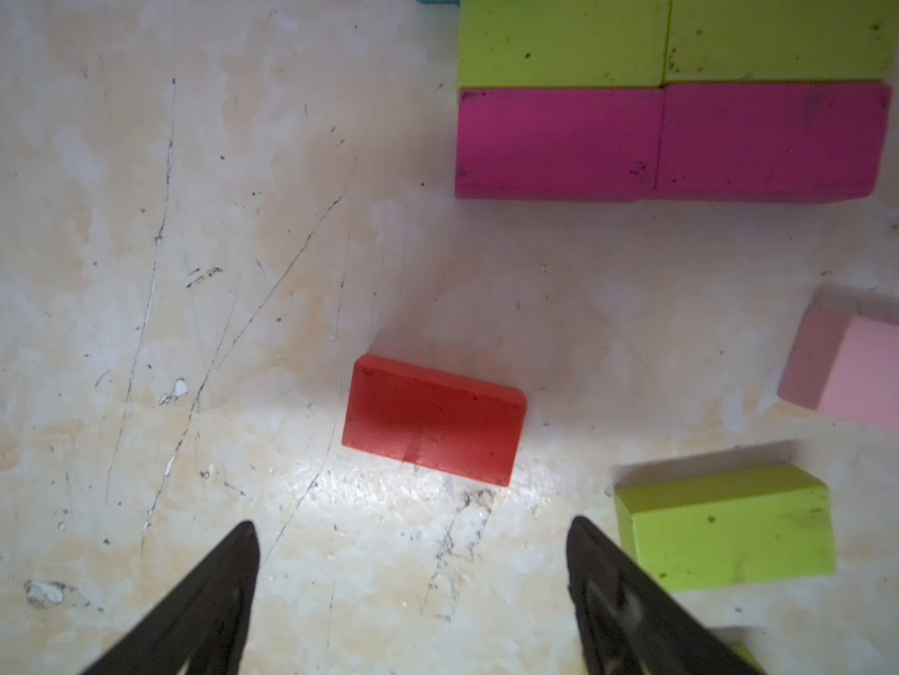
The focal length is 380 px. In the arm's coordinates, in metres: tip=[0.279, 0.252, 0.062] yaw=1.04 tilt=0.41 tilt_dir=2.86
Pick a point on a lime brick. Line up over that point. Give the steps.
Lime brick: at (730, 526)
Spot straight below the gripper: (422, 478)
Error right in the image ≈ 0.102 m
Error up in the image ≈ -0.011 m
Image right, in the arm's axes = (cos(yaw), sin(yaw)) = (cos(1.04), sin(1.04)) = (0.506, 0.862)
Image up, in the arm's axes = (-sin(yaw), cos(yaw)) = (-0.862, 0.506)
Move = error right * image right + error up * image up = 0.102 * (0.506, 0.862) + (-0.011) * (-0.862, 0.506) = (0.061, 0.082) m
New position = tip + move = (0.279, 0.252) + (0.061, 0.082) = (0.340, 0.334) m
Distance to move = sqrt(0.061^2 + 0.082^2) = 0.102 m
Lined up to begin with (within 0.02 m)? 0.102 >= 0.02, so no
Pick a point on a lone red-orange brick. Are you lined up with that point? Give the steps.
Lone red-orange brick: at (435, 418)
Spot straight below the gripper: (422, 478)
Error right in the image ≈ 0.005 m
Error up in the image ≈ 0.021 m
Image right, in the arm's axes = (cos(yaw), sin(yaw)) = (cos(1.04), sin(1.04)) = (0.506, 0.862)
Image up, in the arm's axes = (-sin(yaw), cos(yaw)) = (-0.862, 0.506)
Move = error right * image right + error up * image up = 0.005 * (0.506, 0.862) + 0.021 * (-0.862, 0.506) = (-0.016, 0.015) m
New position = tip + move = (0.279, 0.252) + (-0.016, 0.015) = (0.263, 0.267) m
Distance to move = sqrt((-0.016)^2 + 0.015^2) = 0.022 m
Lined up (within 0.02 m)? 0.022 >= 0.02, so no
